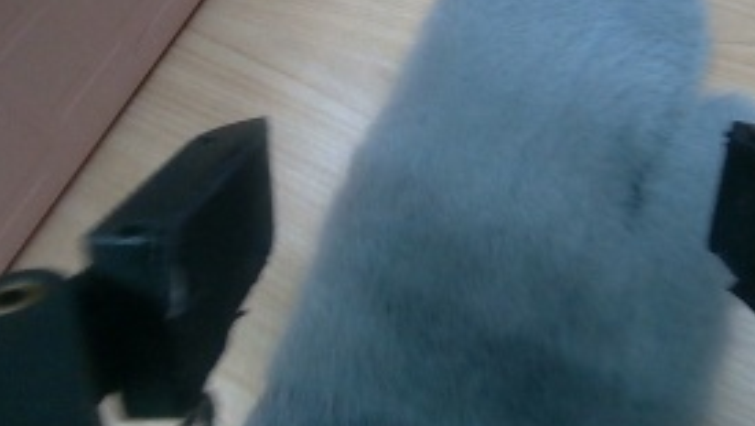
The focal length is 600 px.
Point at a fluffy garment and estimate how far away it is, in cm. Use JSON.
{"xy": [503, 333], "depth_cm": 11.5}
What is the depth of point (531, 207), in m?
0.144
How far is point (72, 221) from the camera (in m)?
0.174
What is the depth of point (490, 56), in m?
0.166
